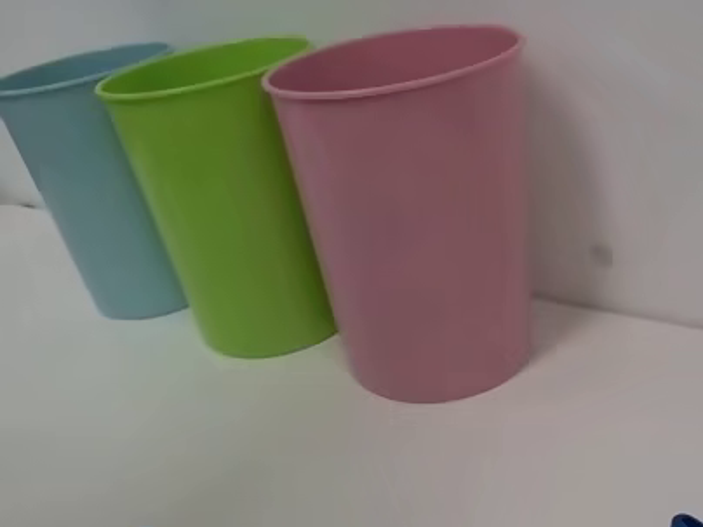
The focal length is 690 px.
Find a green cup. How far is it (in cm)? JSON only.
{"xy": [218, 197], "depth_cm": 48.9}
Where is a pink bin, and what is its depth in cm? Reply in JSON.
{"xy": [409, 213], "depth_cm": 40.5}
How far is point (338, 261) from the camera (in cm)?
44.7
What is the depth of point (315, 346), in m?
0.575
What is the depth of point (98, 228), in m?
0.606
